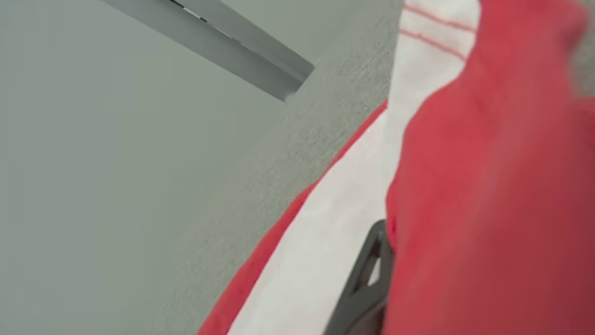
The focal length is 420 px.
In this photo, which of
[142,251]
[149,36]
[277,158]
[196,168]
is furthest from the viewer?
[142,251]

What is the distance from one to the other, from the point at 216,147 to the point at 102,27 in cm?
20.4

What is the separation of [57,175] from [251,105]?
0.954ft

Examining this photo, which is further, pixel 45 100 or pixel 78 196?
pixel 78 196

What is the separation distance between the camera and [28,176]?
0.665 meters

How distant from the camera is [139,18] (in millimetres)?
542

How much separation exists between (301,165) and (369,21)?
3.77 inches

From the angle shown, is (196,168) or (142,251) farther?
(142,251)

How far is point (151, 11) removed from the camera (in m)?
0.537

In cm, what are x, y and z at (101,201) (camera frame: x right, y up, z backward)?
(-29.1, -5.3, -70.6)

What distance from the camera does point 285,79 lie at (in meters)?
0.604

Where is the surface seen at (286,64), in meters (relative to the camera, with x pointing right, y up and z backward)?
(-0.011, 0.137, -0.582)

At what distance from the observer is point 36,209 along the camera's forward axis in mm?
703

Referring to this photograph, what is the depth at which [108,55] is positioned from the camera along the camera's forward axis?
1.862 ft

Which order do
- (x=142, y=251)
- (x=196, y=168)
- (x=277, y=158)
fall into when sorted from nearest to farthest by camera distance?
(x=277, y=158), (x=196, y=168), (x=142, y=251)

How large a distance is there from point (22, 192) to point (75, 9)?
29.6 cm

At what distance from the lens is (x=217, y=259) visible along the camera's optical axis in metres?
0.283

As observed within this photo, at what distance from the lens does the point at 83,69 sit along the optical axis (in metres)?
0.576

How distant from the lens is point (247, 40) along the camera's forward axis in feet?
1.824

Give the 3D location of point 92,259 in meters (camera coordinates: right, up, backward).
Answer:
(-0.340, -0.157, -0.783)

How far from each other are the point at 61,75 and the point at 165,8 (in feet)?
0.513

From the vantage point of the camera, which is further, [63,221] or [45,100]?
[63,221]

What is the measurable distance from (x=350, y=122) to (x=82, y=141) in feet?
1.722
